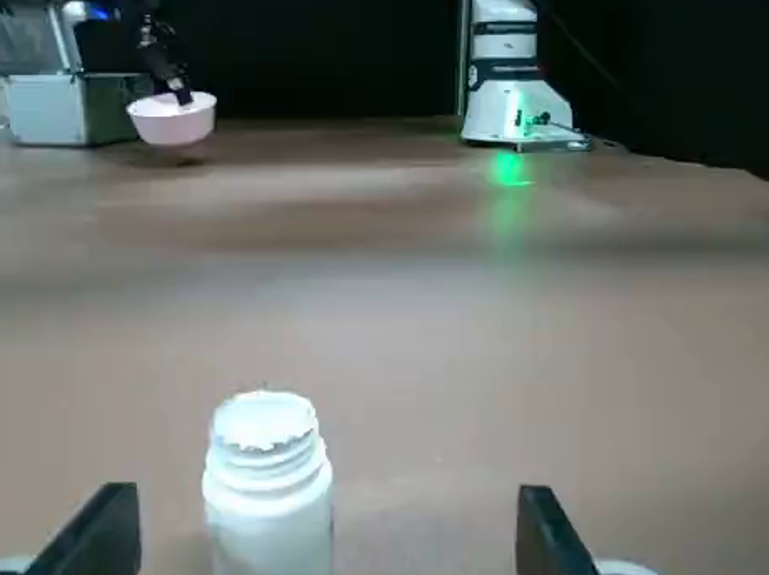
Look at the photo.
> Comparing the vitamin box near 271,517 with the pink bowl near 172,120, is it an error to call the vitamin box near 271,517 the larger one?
yes
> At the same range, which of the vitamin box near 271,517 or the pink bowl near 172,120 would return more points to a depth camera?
the pink bowl
